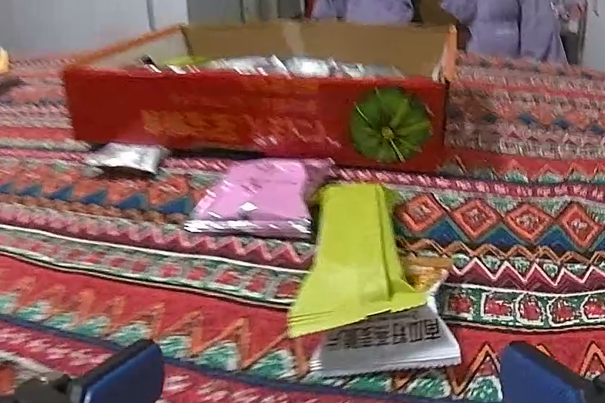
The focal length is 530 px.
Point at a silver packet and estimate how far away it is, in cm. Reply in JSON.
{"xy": [387, 343], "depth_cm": 21.8}
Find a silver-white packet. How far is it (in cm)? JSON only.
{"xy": [122, 158], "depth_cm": 39.4}
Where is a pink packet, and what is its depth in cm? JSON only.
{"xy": [258, 196], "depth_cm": 32.1}
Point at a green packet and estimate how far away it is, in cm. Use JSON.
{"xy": [354, 262], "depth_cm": 23.3}
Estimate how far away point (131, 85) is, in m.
0.389
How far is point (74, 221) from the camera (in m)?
0.336
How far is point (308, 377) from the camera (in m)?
0.221
